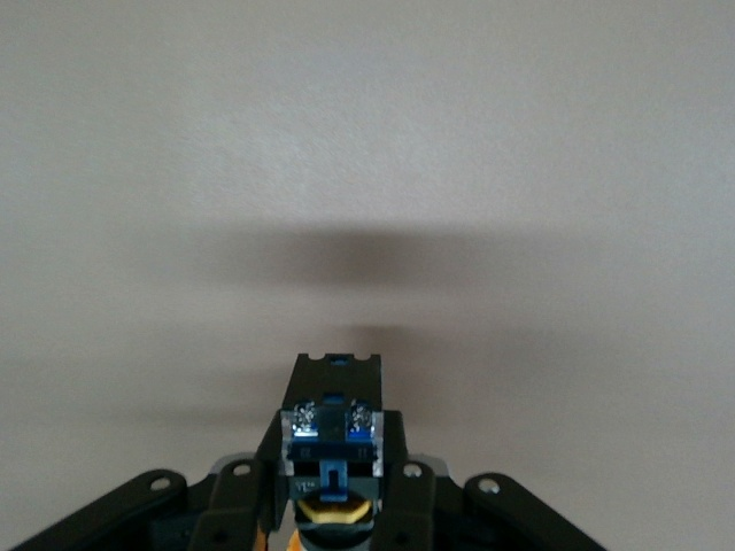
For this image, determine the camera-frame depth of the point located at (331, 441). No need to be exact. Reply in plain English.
The point located at (331, 441) is at a depth of 128 mm.
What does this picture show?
A black robotic gripper with blue and yellow parts in the middle is seen against a plain pale surface.
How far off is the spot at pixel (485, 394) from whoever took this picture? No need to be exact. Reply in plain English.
In camera coordinates, the spot at pixel (485, 394) has a depth of 240 mm.
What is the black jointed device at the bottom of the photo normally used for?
Gripping and holding objects
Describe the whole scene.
A plain, light greyish-beige surface fills most of the view, with soft dark shadows across its middle. At the bottom edge is a black mechanical gripper with arms spreading to both sides and blue, clear and yellow parts at its centre. No separate objects are clearly visible on the surface.
